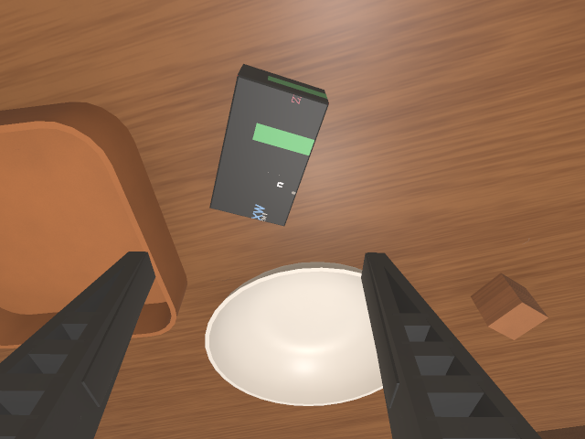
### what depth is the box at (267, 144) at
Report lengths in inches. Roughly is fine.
It's 7 inches away.

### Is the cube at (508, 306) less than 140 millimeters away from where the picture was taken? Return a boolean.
False

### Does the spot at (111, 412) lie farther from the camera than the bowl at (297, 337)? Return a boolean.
True

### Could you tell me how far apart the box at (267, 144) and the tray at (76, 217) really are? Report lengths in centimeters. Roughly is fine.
I'd say 15 centimeters.

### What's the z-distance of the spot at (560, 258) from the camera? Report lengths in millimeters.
266 millimeters, roughly.

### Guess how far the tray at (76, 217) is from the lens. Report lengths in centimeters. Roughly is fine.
The tray at (76, 217) sits about 24 centimeters away.

